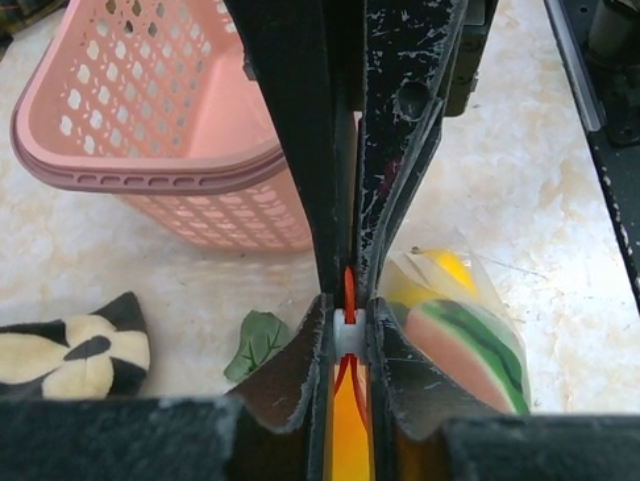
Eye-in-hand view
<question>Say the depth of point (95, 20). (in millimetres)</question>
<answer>388 mm</answer>
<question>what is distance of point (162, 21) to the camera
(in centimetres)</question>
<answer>46.9 cm</answer>
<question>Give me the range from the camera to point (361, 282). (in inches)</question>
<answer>5.7 in</answer>
